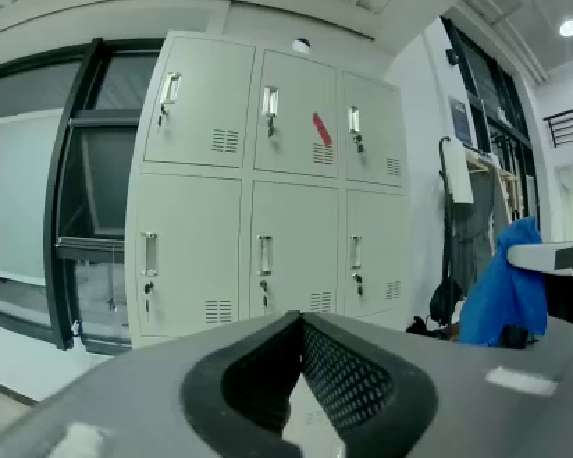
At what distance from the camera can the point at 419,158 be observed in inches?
49.76

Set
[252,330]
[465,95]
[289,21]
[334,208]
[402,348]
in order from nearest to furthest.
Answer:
[402,348] → [252,330] → [334,208] → [289,21] → [465,95]

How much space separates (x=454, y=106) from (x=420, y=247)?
1.417m

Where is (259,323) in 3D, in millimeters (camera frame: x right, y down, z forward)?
(-14, 47, 100)

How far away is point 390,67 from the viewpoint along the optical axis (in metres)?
1.201

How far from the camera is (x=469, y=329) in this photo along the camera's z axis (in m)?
0.189

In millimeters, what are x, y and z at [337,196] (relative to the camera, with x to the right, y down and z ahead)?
(152, -95, 611)

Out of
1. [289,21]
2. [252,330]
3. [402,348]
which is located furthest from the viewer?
[289,21]

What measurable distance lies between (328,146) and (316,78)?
245 millimetres

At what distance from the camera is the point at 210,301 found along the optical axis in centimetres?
50.8

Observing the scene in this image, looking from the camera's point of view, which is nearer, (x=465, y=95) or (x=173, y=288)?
(x=173, y=288)

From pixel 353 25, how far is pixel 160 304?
1.877 meters

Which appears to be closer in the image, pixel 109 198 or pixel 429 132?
pixel 109 198

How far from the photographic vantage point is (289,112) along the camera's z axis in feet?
1.846

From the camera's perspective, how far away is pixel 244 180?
530 millimetres

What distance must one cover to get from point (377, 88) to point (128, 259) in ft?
3.219

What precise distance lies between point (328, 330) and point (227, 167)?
50.3 cm

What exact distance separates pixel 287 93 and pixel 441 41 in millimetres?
2536

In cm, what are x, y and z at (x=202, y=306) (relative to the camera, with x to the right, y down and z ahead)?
(-21.2, 19.8, 50.2)

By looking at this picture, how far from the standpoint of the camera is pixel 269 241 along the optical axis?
55.2cm

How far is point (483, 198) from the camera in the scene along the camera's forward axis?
105.3 cm

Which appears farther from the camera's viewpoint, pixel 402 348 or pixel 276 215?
pixel 276 215

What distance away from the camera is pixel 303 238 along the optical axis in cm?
58.1
